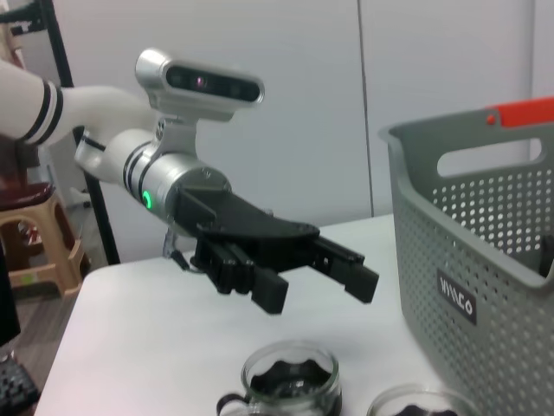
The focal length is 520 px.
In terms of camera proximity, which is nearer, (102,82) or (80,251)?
(102,82)

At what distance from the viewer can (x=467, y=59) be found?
2.454 ft

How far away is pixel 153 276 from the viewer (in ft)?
2.228

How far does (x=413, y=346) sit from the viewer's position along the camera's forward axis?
475 millimetres

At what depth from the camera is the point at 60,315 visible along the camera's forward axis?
193.1cm

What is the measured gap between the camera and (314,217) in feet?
2.628

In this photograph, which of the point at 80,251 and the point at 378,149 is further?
the point at 80,251

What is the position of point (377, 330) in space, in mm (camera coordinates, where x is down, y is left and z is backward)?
(114, -92, -503)

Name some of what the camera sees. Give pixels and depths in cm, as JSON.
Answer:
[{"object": "teacup", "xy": [290, 380], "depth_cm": 42.6}, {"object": "bin", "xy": [467, 261], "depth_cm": 34.1}]

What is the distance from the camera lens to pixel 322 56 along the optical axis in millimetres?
720

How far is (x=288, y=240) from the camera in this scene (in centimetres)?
37.2

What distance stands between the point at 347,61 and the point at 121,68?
304mm

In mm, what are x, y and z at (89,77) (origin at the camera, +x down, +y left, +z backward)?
(-175, 252, -695)

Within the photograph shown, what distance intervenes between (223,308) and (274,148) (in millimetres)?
269

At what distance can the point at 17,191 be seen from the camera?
201.4cm

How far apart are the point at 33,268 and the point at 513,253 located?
6.613ft

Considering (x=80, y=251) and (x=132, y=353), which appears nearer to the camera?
(x=132, y=353)

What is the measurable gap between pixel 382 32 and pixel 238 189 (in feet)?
0.971
